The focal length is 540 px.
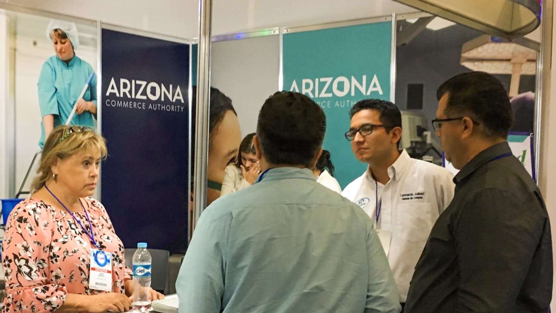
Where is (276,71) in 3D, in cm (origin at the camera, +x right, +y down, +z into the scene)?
(-1, -79, 499)

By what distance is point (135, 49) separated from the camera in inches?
206

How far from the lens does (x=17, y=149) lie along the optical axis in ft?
16.3

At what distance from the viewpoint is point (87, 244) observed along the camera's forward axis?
2.22m

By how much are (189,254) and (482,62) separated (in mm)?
3772

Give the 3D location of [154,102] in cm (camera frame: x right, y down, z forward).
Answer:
(-124, -54, 542)

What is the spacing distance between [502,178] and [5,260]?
175 centimetres

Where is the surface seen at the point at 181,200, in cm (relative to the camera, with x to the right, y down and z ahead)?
(-103, 47, 578)

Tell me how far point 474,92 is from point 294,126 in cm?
63

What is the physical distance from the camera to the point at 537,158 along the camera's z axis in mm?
3171

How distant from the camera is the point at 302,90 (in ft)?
15.7

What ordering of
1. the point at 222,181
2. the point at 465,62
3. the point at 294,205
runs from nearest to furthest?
the point at 294,205 < the point at 465,62 < the point at 222,181

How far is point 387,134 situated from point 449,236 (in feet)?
3.05

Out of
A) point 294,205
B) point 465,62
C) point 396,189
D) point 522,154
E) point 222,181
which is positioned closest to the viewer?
point 294,205

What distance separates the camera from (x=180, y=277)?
1.30 m

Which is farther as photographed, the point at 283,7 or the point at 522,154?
the point at 283,7

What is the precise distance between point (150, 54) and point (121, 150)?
39.6 inches

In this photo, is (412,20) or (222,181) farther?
(222,181)

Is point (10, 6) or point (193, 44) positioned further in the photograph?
point (193, 44)

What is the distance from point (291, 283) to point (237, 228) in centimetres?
18

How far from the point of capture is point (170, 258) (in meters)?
5.30

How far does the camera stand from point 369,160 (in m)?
2.35

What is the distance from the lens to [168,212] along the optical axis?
222 inches
